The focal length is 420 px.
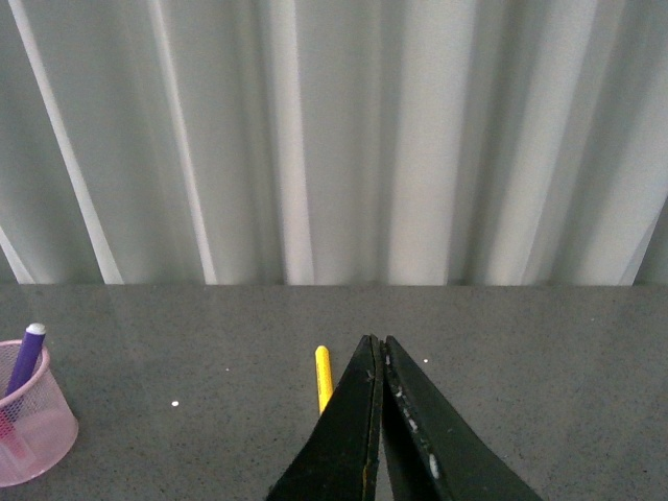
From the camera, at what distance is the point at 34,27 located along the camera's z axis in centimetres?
46.2

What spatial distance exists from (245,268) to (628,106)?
23.08 inches

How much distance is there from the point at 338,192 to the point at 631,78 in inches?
15.95

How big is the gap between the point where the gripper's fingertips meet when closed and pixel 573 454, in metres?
0.400

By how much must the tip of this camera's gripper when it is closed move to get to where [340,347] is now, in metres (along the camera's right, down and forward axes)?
(0.000, 0.093, 0.426)

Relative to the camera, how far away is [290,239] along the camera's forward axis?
0.619 meters

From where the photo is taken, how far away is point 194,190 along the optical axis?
57.0 centimetres

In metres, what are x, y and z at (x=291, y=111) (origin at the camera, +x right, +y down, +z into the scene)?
(-0.053, -0.178, 0.511)

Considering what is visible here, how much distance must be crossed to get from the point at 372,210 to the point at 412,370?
1.835 ft

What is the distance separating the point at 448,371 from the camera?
485 mm

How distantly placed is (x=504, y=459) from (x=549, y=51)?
44.6 centimetres

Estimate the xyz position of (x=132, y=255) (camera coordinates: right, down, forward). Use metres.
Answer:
(-0.316, -0.001, 0.645)

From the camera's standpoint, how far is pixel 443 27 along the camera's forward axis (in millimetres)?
460

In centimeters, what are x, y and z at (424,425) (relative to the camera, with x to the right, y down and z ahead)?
(1.5, 2.8, 6.8)

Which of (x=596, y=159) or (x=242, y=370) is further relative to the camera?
(x=596, y=159)

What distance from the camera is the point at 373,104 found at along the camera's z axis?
548 millimetres

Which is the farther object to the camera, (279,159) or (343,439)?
(279,159)

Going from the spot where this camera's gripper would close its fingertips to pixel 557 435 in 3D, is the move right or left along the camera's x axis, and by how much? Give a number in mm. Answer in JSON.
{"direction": "right", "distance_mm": 214}

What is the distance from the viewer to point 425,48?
47.6cm

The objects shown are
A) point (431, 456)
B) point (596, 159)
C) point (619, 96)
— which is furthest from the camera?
point (596, 159)

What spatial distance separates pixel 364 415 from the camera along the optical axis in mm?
71

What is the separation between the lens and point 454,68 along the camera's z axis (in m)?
0.479

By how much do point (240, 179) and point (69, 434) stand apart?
36.5cm

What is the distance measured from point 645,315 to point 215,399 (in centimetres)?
58.3

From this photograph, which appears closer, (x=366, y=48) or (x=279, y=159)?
(x=366, y=48)

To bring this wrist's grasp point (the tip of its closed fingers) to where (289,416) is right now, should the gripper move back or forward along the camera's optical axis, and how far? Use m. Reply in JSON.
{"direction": "forward", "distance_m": 0.331}

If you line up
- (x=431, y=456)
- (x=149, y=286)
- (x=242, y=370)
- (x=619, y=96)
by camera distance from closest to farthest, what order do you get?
1. (x=431, y=456)
2. (x=242, y=370)
3. (x=619, y=96)
4. (x=149, y=286)
